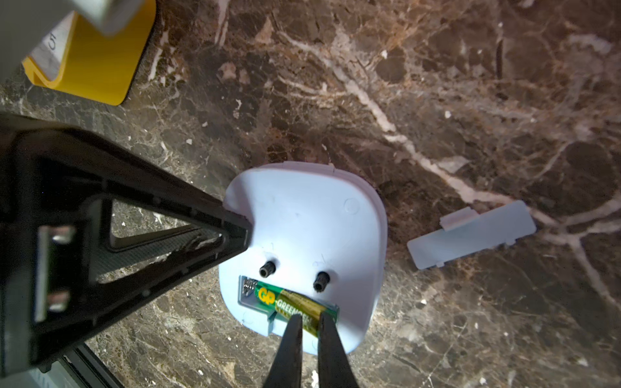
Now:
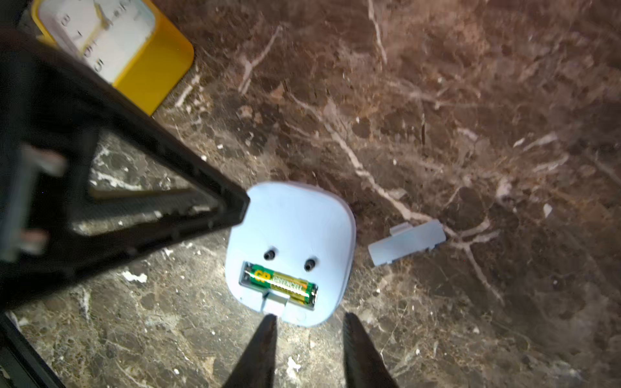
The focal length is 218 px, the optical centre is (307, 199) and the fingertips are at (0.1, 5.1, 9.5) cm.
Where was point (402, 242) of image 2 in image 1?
[460, 236]
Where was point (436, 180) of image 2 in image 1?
[521, 137]
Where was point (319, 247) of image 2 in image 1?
[334, 254]
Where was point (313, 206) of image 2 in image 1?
[322, 199]
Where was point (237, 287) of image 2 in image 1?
[237, 307]
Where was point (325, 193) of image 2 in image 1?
[339, 177]
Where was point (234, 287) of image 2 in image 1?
[234, 307]
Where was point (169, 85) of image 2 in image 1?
[138, 53]
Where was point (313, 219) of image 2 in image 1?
[323, 217]
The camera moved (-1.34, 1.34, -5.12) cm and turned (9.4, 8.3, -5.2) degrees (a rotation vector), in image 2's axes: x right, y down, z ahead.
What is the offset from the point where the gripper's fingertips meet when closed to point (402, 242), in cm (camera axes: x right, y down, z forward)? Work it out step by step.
In image 1: (460, 236)
Lens distortion: small
With the camera's turn undone = (460, 236) rotated by (-9.4, -8.3, 5.2) degrees = (417, 281)
Shift in y = 281 - 242 = 39 px
Pixels from centre = 281 - 199 = 82 px
Depth = (focal length * move down - pixels from centre * move ahead) / shift = (218 * 1.34 - 82 * (-5.12)) / 39 = (292.12 - (-419.84)) / 39 = 711.96 / 39 = 18.3 cm
Right of the camera: about 8.0 cm
Down from the camera: about 3.3 cm
Offset = (right, down, depth) - fingertips = (8.0, 3.3, 18.3) - (0.1, 5.1, 9.5) = (7.9, -1.8, 8.8) cm
If I closed now, would that point be between the fingertips? no
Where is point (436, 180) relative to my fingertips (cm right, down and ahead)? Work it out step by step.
In image 1: (521, 137)
Lens distortion: small
With the camera's turn undone = (521, 137) rotated by (-9.4, -8.3, 5.2) degrees = (465, 195)
Shift in x = 465 - 436 = 29 px
Pixels from centre = 465 - 307 = 158 px
Depth = (focal length * move right - pixels from centre * move ahead) / shift = (218 * (-1.34) - 158 * (-5.12)) / 29 = (-292.12 - (-808.96)) / 29 = 516.84 / 29 = 17.8 cm
Right of the camera: about 10.5 cm
Down from the camera: about -1.4 cm
Offset = (right, down, depth) - fingertips = (10.5, -1.4, 17.8) - (0.1, 5.1, 9.5) = (10.4, -6.5, 8.3) cm
If I closed now, would that point be between the fingertips? no
